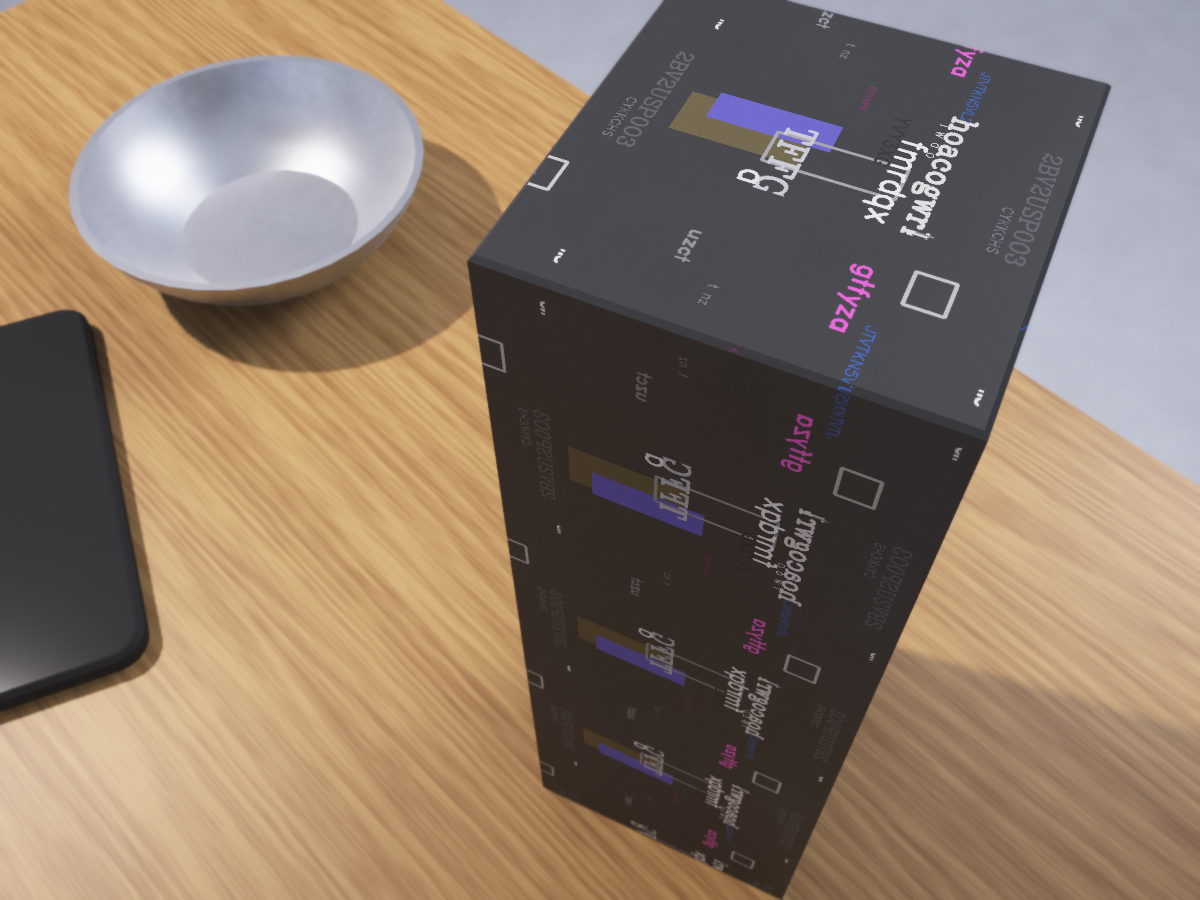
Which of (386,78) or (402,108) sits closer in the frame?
(402,108)

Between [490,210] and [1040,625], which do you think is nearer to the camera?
[1040,625]

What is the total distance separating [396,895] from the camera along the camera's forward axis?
30.1 cm

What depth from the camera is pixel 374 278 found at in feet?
1.41

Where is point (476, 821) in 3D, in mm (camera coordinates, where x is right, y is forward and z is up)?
(-33, 312, -100)

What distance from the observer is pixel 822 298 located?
14.7 centimetres

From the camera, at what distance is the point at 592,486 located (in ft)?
0.60

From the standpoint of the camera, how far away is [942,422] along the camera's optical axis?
0.446ft

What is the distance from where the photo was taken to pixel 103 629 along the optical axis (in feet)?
1.11

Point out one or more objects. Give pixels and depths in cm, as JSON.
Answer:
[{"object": "box", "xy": [754, 394], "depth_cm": 14.7}]

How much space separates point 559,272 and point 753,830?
0.17 meters

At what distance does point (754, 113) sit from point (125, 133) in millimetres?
339

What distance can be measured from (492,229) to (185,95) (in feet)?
1.12

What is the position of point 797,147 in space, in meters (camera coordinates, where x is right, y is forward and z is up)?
(0.028, 0.164, 0.043)

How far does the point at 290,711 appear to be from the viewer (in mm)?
331

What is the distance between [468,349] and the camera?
40.9 cm

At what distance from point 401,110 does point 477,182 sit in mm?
44
